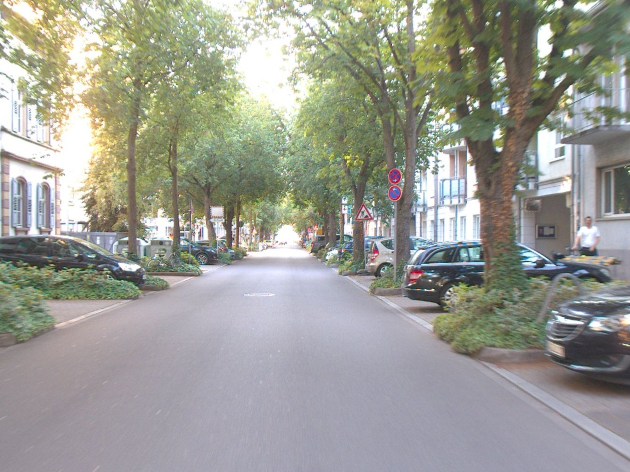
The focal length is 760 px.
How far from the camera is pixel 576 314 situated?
787 centimetres

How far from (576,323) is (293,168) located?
128ft

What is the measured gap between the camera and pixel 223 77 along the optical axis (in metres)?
22.4

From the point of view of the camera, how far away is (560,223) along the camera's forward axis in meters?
30.0

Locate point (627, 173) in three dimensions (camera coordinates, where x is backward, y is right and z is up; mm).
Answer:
(-23603, 9641, 1834)

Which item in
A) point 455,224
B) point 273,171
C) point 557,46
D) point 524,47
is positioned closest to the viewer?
point 557,46

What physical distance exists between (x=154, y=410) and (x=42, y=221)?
28139 millimetres

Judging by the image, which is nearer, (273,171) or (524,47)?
(524,47)

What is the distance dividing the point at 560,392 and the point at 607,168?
53.2 feet

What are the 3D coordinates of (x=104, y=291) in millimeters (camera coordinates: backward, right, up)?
(-19904, -5519, -1380)

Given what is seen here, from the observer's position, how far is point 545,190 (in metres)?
27.3

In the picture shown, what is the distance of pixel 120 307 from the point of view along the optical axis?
17823 mm

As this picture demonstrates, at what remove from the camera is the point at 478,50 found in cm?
1111

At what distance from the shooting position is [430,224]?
49424 mm

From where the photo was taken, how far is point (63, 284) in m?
19.8

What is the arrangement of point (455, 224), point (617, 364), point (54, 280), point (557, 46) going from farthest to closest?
1. point (455, 224)
2. point (54, 280)
3. point (557, 46)
4. point (617, 364)

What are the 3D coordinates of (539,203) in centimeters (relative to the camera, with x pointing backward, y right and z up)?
(-2938, 863, 118)

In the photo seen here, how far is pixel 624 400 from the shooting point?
7263 millimetres

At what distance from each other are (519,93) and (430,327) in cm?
458

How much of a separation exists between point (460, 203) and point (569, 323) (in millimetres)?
32262

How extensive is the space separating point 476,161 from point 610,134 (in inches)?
432

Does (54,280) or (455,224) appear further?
(455,224)

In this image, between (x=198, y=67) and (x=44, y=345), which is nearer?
(x=44, y=345)
